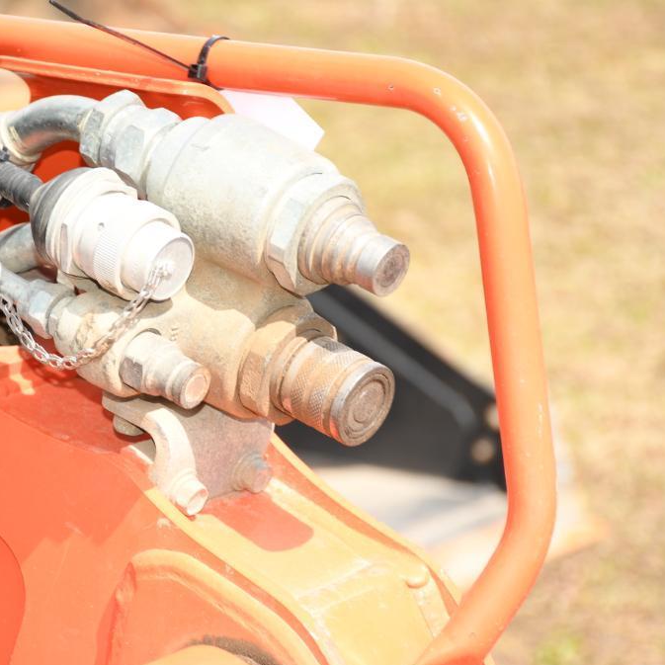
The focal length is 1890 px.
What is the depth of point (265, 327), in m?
1.147
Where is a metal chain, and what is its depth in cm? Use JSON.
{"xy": [20, 323], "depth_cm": 118.5}
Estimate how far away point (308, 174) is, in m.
1.107
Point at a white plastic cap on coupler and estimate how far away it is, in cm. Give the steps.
Location: (110, 233)
Endpoints: (35, 197), (189, 274)
Size in the image = √((189 − 35)² + (274 − 197)²) = 172 px
Physical size ≈ 10.3 cm
Depth = focal length × physical size / size in the image = 1890 × 10.3 / 172 = 113.2 cm
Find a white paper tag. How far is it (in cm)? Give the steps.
Location: (277, 116)
Endpoints: (221, 89), (321, 136)
Size in the image = √((321 − 221)² + (136 − 89)²) = 110 px
Physical size ≈ 7.2 cm
Depth = focal length × physical size / size in the image = 1890 × 7.2 / 110 = 123.7 cm
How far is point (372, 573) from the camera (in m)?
1.183
